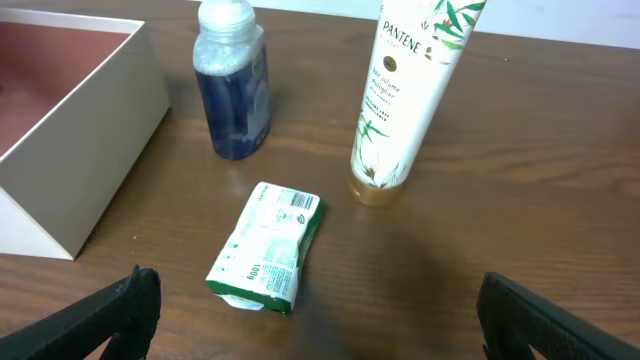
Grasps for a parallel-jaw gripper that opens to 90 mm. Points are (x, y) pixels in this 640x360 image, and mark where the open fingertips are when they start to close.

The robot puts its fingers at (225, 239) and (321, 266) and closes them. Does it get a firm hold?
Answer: Yes

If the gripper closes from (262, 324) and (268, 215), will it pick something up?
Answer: No

